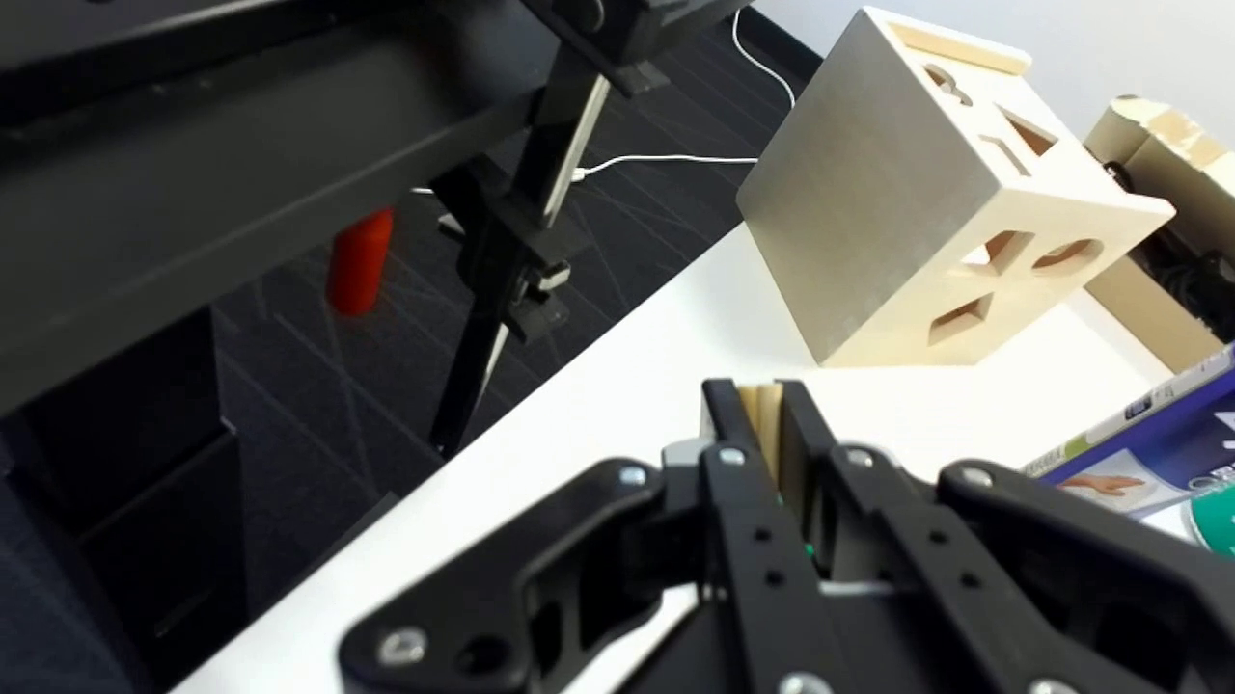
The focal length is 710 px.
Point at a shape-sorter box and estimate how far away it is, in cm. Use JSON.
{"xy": [868, 194], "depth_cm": 37.8}
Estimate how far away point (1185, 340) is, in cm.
57.0
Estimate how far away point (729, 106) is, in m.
2.266
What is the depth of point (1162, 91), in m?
1.943
